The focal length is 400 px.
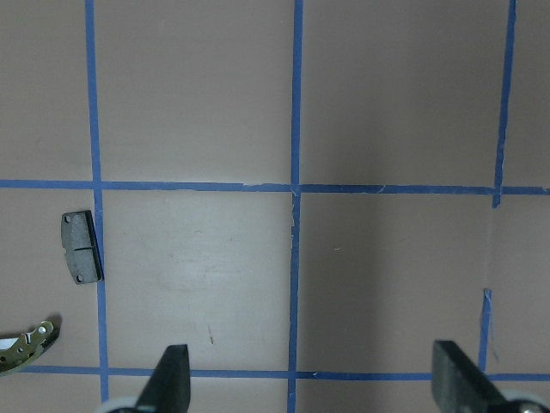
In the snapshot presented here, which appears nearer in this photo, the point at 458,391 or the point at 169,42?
the point at 458,391

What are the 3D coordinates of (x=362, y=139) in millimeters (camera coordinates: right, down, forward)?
(101, -81, 475)

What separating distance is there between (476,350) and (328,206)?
26.5 centimetres

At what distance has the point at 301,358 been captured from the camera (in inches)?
20.05

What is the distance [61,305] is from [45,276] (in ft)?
0.136

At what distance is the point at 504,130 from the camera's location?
0.472m

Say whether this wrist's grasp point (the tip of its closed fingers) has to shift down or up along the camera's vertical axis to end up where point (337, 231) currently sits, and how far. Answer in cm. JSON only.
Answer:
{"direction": "up", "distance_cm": 2.9}

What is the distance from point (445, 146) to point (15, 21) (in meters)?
0.526

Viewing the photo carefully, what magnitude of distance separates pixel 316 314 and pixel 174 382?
0.394m

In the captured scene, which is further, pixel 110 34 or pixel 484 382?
pixel 110 34

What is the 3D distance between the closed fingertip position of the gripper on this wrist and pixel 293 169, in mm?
336

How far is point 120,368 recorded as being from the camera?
51.3 cm

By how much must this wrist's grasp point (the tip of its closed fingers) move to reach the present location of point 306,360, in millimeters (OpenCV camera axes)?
(25, 137, 349)

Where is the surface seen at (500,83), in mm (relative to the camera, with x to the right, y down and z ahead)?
(261, -145, 465)

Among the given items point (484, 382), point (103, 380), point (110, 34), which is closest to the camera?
point (484, 382)

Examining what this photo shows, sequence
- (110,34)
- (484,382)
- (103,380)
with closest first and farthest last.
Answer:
(484,382) < (110,34) < (103,380)

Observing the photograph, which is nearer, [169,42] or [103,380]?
[169,42]

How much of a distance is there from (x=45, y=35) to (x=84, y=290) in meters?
0.308

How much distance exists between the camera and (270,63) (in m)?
0.465

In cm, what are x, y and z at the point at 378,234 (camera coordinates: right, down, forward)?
(12.4, 3.2, 48.9)

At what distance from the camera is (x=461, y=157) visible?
0.476m

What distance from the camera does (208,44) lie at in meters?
0.463

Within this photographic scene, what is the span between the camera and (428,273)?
494 mm

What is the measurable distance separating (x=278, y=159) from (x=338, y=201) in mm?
89

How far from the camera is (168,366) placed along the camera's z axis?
0.127 metres

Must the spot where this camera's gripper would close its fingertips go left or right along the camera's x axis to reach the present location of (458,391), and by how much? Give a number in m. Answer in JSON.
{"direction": "right", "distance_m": 0.044}

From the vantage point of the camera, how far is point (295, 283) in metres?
0.497
